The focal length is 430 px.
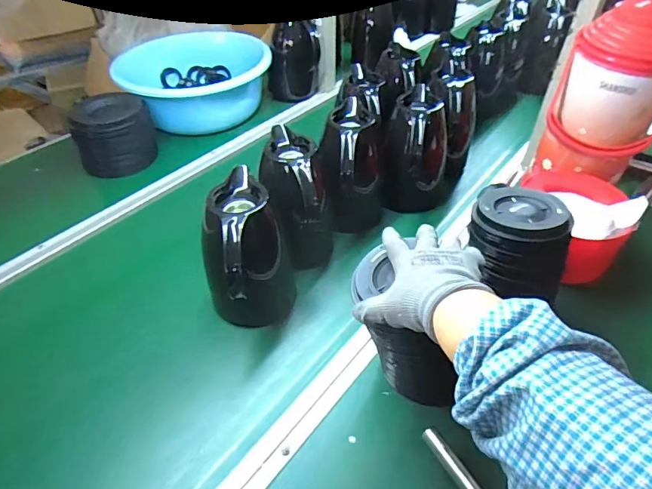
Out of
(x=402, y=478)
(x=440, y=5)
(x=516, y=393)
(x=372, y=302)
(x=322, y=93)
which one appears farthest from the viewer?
(x=440, y=5)

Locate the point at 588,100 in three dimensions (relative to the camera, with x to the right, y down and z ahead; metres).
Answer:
(0.421, -0.230, 0.676)

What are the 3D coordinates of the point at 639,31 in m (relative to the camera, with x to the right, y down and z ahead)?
(0.457, -0.310, 0.614)

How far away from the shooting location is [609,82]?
0.643m

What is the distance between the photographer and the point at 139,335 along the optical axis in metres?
0.974

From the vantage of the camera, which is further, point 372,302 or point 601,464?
point 372,302

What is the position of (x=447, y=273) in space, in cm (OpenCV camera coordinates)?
(10.9, 2.6, 37.7)

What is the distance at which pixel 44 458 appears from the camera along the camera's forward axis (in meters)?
0.733

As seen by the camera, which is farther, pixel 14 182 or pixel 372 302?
pixel 14 182

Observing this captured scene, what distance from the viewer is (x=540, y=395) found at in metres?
0.234

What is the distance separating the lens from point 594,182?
73.3 centimetres

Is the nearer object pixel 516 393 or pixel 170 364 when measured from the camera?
pixel 516 393

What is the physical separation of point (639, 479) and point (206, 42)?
1261 mm

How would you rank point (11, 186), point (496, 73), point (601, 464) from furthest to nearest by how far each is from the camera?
point (496, 73)
point (11, 186)
point (601, 464)

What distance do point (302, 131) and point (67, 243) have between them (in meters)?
0.604

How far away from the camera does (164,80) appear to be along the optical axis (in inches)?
46.40

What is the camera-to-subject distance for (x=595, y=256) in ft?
2.259

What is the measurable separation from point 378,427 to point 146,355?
0.663 m

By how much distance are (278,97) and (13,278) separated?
754mm

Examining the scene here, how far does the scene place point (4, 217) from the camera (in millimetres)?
916

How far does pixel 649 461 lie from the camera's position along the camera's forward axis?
192mm

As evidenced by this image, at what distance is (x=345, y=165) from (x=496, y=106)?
664 millimetres

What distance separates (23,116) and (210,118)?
728 millimetres
